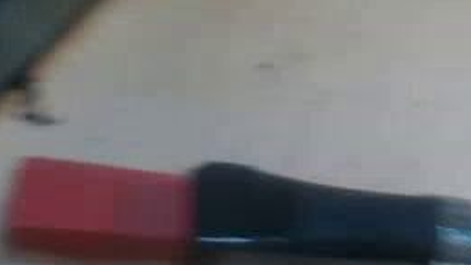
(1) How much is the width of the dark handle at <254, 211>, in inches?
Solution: 0.8 inches
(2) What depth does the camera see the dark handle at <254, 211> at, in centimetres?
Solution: 29.7 centimetres
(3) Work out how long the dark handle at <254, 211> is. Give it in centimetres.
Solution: 6.7 centimetres
